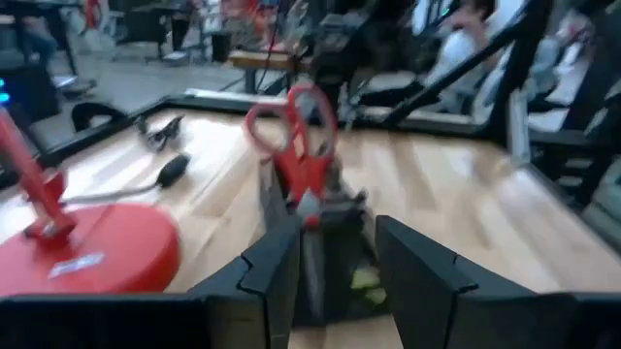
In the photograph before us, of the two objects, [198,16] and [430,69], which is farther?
[198,16]

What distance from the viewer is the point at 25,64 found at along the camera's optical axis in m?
2.724

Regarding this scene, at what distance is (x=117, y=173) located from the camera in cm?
45.0

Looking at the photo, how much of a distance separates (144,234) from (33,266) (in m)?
0.082

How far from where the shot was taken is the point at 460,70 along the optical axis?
0.610 metres

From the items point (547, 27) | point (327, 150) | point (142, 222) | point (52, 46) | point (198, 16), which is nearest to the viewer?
point (327, 150)

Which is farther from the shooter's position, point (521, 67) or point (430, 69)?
point (521, 67)

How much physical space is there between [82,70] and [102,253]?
4.643 meters

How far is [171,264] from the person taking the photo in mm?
283

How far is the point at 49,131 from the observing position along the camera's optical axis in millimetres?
2620

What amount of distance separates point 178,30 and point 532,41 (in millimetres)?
5066

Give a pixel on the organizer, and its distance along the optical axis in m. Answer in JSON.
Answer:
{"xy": [320, 241], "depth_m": 0.250}

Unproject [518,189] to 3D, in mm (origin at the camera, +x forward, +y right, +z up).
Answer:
(487, 322, -19)

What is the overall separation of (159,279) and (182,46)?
17.116ft

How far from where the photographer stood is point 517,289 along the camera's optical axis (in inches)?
2.40

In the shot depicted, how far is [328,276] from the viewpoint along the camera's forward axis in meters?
0.249

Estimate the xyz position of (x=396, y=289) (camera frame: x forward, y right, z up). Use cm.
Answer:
(8.7, 2.3, -3.1)

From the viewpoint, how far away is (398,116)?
2.226 feet
